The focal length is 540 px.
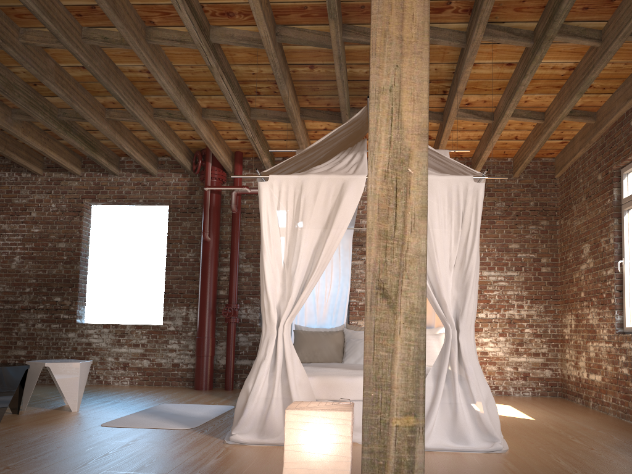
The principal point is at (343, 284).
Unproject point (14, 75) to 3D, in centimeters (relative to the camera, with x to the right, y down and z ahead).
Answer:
(-348, -220, 575)

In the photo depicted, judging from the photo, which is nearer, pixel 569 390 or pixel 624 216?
pixel 624 216

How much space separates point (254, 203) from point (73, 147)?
2.69m

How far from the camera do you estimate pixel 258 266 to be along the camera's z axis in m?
7.89

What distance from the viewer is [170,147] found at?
7038mm

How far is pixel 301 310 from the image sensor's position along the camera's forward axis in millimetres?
6535

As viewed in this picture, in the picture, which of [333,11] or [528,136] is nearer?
[333,11]

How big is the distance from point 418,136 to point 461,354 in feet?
6.75

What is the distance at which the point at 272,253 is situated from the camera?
4.30 m

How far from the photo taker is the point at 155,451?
3.78 metres

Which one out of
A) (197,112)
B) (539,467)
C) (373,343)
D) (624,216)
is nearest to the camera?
(373,343)

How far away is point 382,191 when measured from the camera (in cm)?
258

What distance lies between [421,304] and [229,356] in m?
5.46

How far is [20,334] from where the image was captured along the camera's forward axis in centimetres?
800

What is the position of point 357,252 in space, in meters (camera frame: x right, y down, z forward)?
(0.20, -0.45, 7.82)

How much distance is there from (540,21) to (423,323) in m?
3.44

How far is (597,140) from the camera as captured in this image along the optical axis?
6.42m

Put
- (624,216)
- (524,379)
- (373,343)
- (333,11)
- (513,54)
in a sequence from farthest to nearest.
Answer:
1. (524,379)
2. (624,216)
3. (513,54)
4. (333,11)
5. (373,343)

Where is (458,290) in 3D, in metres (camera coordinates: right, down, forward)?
(0.91, 0.05, 4.26)

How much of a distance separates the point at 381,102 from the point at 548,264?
574 cm

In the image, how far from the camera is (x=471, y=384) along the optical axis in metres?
4.09

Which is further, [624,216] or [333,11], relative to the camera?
[624,216]

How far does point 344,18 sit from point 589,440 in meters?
4.12
